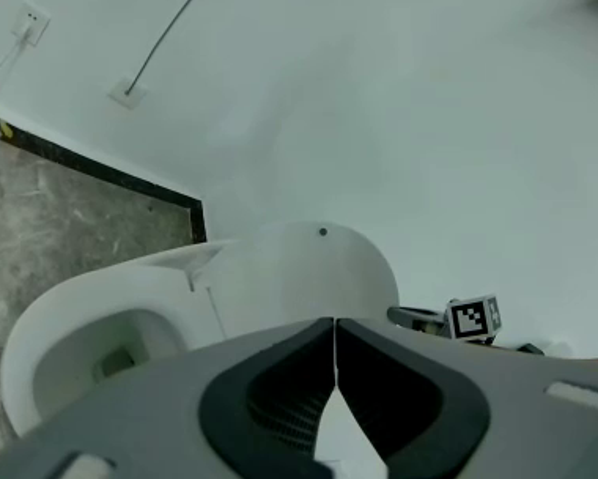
Q: Estimate depth: pixel (523, 303).
A: 20.3 inches or so.
Q: farther from camera: pixel (170, 181) than pixel (487, 118)? Reply YES or NO.
A: YES
Q: Pixel (380, 142): less than 20 inches from camera? Reply YES or NO.
A: NO
Q: Is the gap between the camera and pixel (288, 208) smaller than 71 inches? Reply YES or NO.
A: YES
Q: I want to know how far pixel (238, 2) is from the camera.
A: Roughly 16.8 inches from the viewpoint.
Q: 11 inches: is pixel (189, 311) farther than that from the camera? Reply YES or NO.
A: YES
